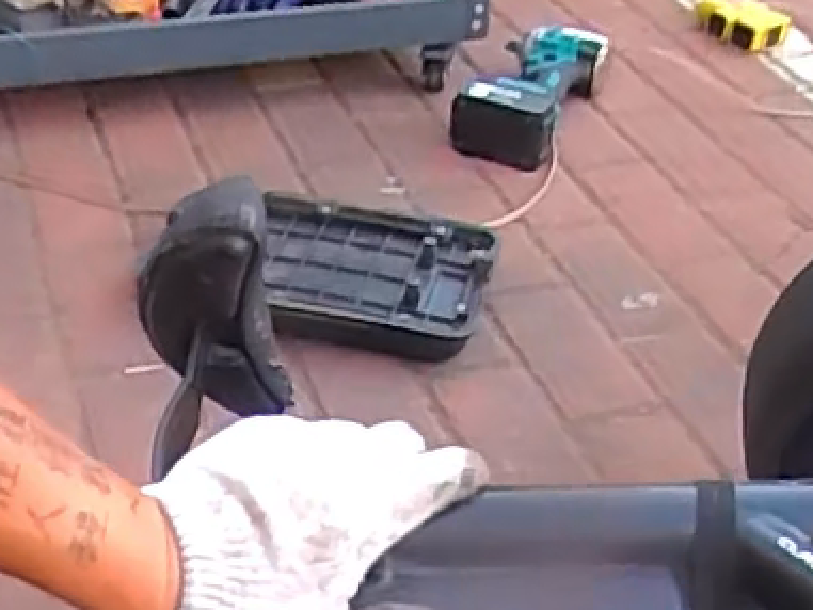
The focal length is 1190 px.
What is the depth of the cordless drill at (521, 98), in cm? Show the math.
Opposite edges: (578, 27), (485, 160)
Physical size ≈ 19.8 cm
Size in the image = sqrt((578 - 485)^2 + (160 - 27)^2) = 162 px
Distance from the camera = focal length * physical size / size in the image = 1190 * 19.8 / 162 = 145.4 cm
